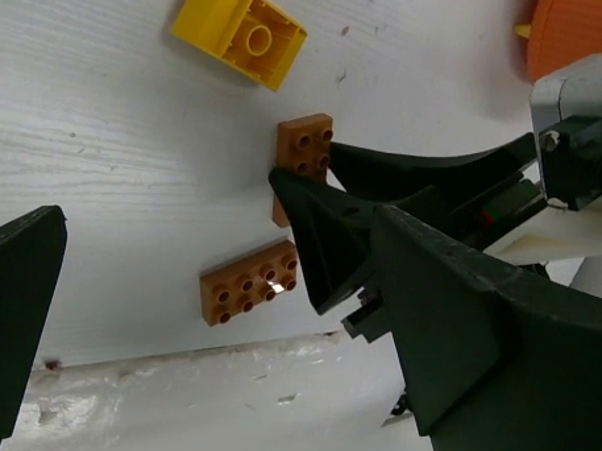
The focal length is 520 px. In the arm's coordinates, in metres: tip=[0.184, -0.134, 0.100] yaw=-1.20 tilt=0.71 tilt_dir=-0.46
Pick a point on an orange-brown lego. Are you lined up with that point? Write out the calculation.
Orange-brown lego: pixel (235, 288)
Going straight down, the gripper lands at: (102, 120)
Offset right in the picture: about 0.065 m
Offset up in the picture: about -0.115 m
Picture right, in the arm's axes = (cos(yaw), sin(yaw)) = (cos(-1.20), sin(-1.20)) = (0.362, -0.932)
Picture up, in the arm's axes = (-sin(yaw), cos(yaw)) = (0.932, 0.362)
Move = offset right * picture right + offset up * picture up = 0.065 * (0.362, -0.932) + (-0.115) * (0.932, 0.362) = (-0.084, -0.102) m
New position = tip + move = (0.184, -0.134) + (-0.084, -0.102) = (0.100, -0.236) m
Length of the move = sqrt((-0.084)^2 + (-0.102)^2) = 0.132 m
Lined up (within 0.02 m)? 0.132 >= 0.02, so no
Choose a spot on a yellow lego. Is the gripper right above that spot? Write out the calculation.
Yellow lego: pixel (225, 20)
Going straight down, the gripper lands at: (102, 120)
Offset right in the picture: about 0.051 m
Offset up in the picture: about 0.040 m
Picture right, in the arm's axes = (cos(yaw), sin(yaw)) = (cos(-1.20), sin(-1.20)) = (0.362, -0.932)
Picture up, in the arm's axes = (-sin(yaw), cos(yaw)) = (0.932, 0.362)
Move = offset right * picture right + offset up * picture up = 0.051 * (0.362, -0.932) + 0.040 * (0.932, 0.362) = (0.056, -0.033) m
New position = tip + move = (0.184, -0.134) + (0.056, -0.033) = (0.240, -0.167) m
Length of the move = sqrt(0.056^2 + (-0.033)^2) = 0.065 m
Lined up (within 0.02 m)? 0.065 >= 0.02, so no
